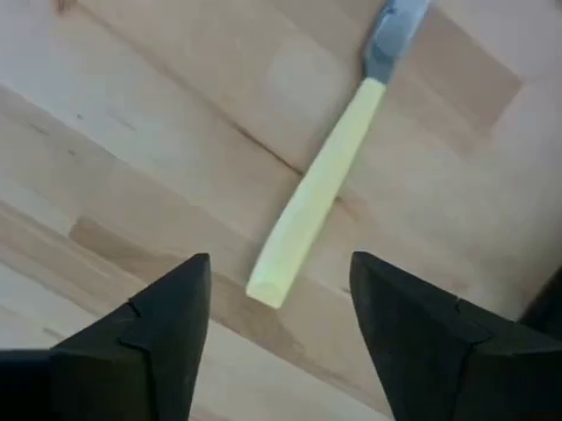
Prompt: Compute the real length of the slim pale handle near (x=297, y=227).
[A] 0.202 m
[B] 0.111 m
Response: [B]

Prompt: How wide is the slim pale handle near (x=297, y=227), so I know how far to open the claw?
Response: 0.016 m

